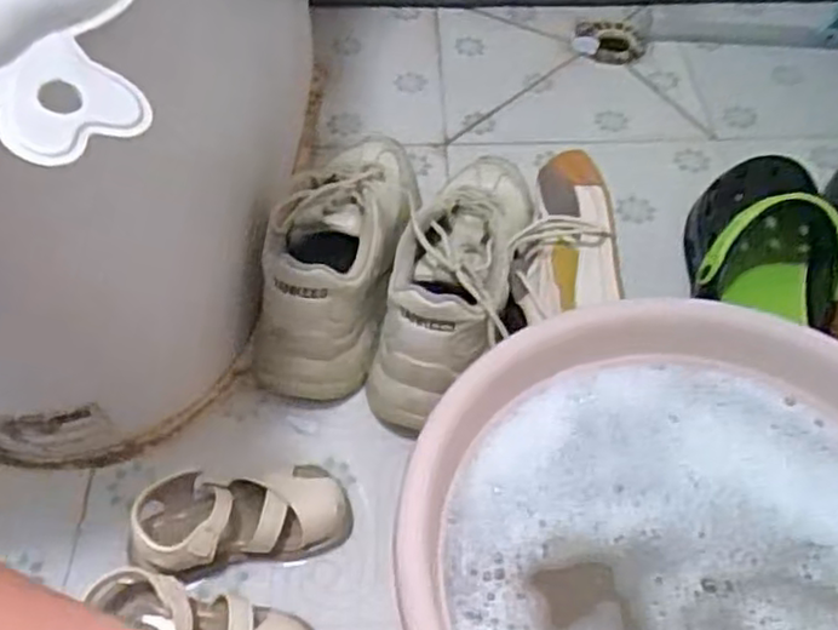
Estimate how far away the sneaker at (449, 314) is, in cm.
71.6
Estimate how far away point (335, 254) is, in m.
0.688
